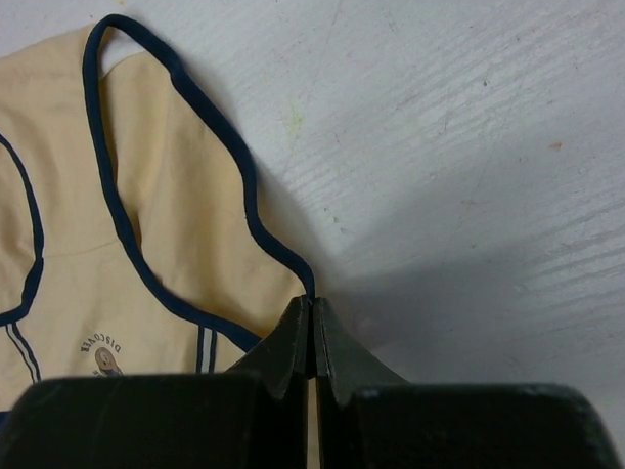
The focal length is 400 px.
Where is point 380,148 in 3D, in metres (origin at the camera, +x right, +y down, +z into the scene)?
(0.023, -0.030, 0.140)

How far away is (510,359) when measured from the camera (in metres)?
0.134

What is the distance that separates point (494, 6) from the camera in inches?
4.60

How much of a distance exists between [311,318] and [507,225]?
0.229 feet

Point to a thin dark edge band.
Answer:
(174, 79)

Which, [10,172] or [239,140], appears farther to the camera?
[10,172]

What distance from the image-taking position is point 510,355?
5.28 inches

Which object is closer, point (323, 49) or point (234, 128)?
point (323, 49)

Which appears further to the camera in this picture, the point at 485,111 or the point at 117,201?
the point at 117,201

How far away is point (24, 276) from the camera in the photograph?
0.824 ft

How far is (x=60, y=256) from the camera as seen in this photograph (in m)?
0.230

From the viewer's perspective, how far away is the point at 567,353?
0.126 metres

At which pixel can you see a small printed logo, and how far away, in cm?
[104,356], 22.4 cm

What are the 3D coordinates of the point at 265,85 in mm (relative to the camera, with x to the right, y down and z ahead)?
(-18, -57, 154)

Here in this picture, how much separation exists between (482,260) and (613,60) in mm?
66

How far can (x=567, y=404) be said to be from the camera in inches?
1.52

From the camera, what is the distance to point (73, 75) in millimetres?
199

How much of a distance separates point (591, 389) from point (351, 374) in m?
0.095

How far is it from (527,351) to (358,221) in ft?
0.235
